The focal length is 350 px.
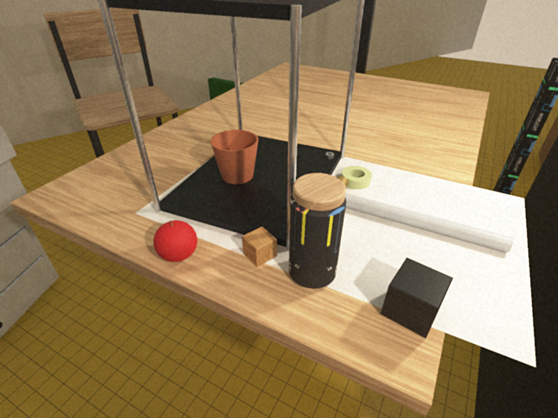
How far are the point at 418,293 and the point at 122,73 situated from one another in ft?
1.57

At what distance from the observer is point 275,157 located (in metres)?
0.76

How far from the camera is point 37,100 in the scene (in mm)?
2338

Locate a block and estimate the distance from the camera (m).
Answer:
(259, 246), 0.500 m

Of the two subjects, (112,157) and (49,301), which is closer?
(112,157)

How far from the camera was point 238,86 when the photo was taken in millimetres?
782

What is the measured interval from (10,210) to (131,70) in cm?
171.0

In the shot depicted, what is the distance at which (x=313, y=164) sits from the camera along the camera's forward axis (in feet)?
2.40

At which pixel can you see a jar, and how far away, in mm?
(316, 229), 414 mm

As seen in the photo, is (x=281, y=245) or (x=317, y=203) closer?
(x=317, y=203)

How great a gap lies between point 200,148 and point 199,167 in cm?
9.1

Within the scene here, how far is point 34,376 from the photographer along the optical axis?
1.11 m

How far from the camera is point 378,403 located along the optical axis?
41.35 inches

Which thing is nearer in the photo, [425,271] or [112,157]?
[425,271]

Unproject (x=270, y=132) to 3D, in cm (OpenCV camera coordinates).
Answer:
(-2.2, -19.7, 89.0)

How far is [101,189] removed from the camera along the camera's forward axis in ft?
2.24

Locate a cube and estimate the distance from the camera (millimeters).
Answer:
(416, 296), 402 millimeters

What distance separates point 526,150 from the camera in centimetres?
151.1

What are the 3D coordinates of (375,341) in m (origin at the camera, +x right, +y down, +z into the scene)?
(0.117, 0.160, 0.422)

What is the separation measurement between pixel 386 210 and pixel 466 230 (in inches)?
4.93
